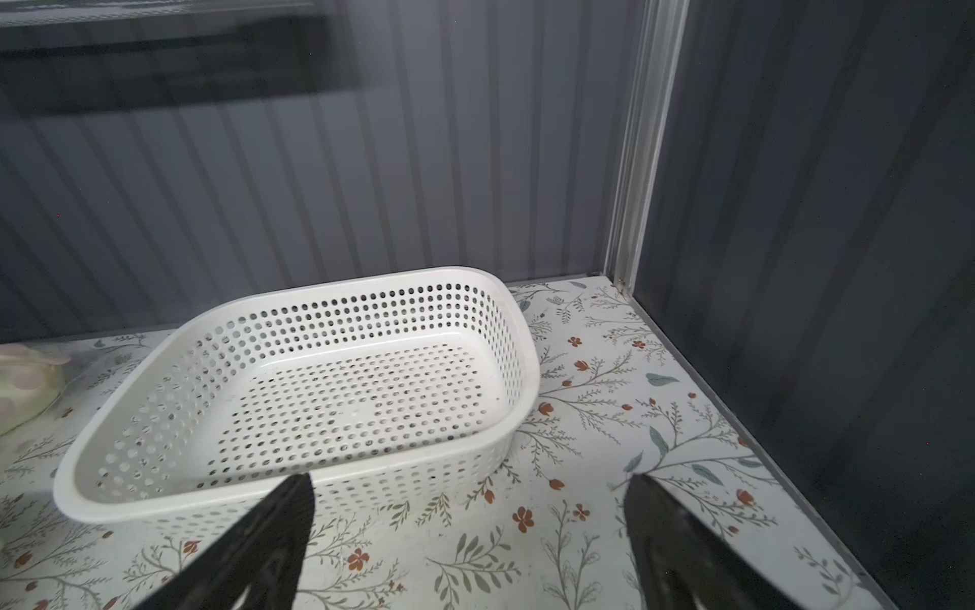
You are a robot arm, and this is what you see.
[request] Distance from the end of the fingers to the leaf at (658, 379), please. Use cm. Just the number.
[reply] 33.9
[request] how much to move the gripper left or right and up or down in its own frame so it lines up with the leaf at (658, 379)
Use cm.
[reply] 19.8 right, 14.8 down
